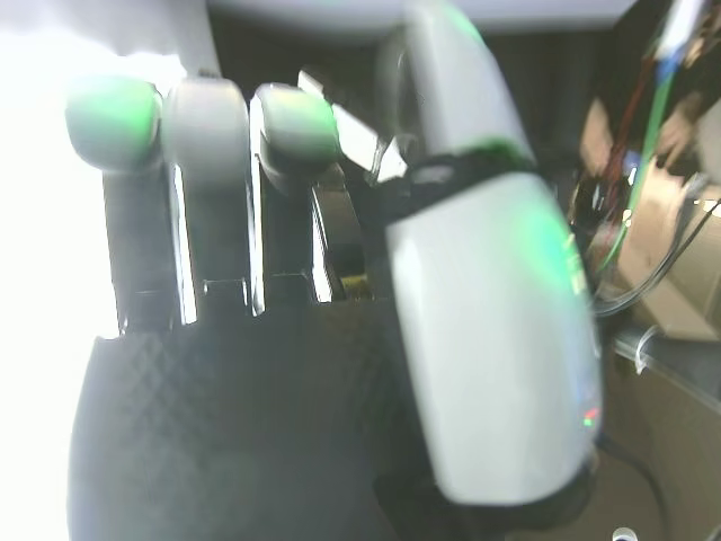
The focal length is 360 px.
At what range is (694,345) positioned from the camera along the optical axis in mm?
407
